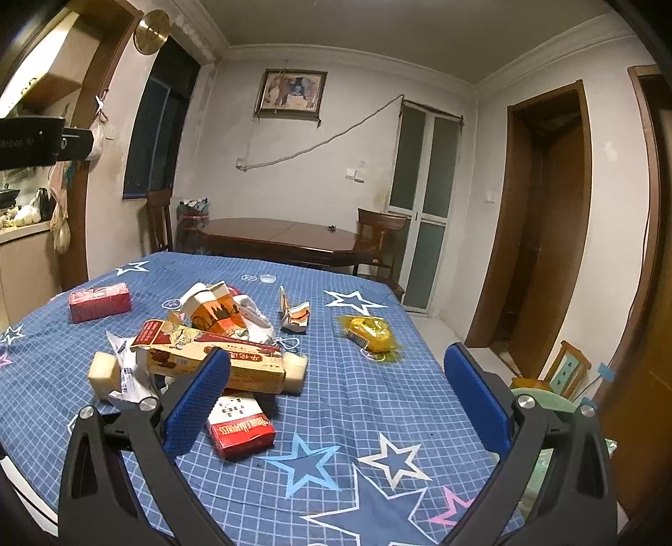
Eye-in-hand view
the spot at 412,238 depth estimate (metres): 2.38
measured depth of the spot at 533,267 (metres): 1.71
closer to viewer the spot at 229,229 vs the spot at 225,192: spot at 229,229
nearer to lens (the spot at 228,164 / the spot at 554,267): spot at 554,267
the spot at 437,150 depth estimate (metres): 2.14
